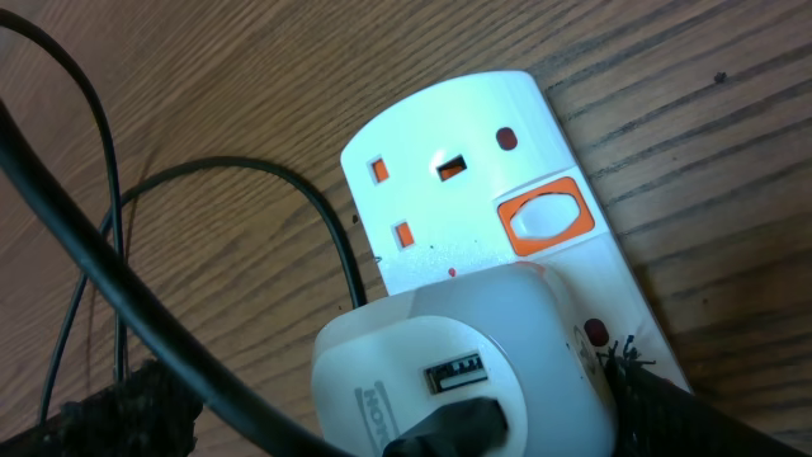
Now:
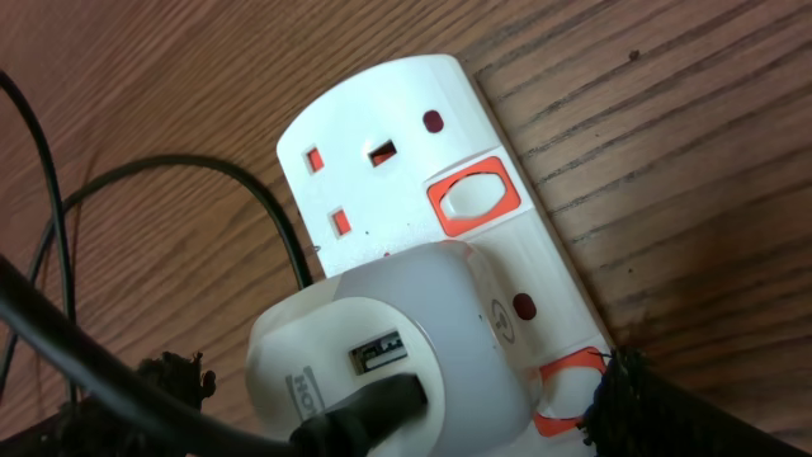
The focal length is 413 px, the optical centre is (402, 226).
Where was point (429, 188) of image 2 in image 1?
[500, 206]
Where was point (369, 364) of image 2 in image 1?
[444, 384]
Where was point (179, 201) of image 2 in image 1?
[233, 202]
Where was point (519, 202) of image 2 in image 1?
[593, 225]
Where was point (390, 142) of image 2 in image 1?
[460, 157]
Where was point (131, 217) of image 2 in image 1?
[184, 215]
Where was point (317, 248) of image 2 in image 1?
[378, 259]
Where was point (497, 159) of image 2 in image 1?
[572, 179]
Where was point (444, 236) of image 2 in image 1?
[514, 256]
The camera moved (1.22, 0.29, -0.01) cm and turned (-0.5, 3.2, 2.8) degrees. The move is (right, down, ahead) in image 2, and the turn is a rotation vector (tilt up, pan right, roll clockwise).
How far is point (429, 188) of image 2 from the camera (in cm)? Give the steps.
Match in image 1: (500, 206)
Lens distortion: small
With the camera's turn undone = (500, 206) rotated by (0.5, -3.2, -2.8) degrees = (475, 198)
Disparity in x = 475 − 429 = 46 px
Pixels from centre = 475 − 402 = 73 px
Depth = (focal length × move right − pixels from centre × move ahead) / disparity = (413 × 1.22 − 73 × (-0.01)) / 46 = (503.86 − (-0.73)) / 46 = 504.59 / 46 = 11.0 cm
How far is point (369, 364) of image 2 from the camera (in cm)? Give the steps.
Match in image 1: (444, 384)
Lens distortion: small
With the camera's turn undone = (444, 384) rotated by (0.5, -3.2, -2.8) degrees = (428, 378)
Disparity in x = 428 − 369 = 59 px
Pixels from centre = 428 − 402 = 26 px
Depth = (focal length × move right − pixels from centre × move ahead) / disparity = (413 × 1.22 − 26 × (-0.01)) / 59 = (503.86 − (-0.26)) / 59 = 504.12 / 59 = 8.5 cm
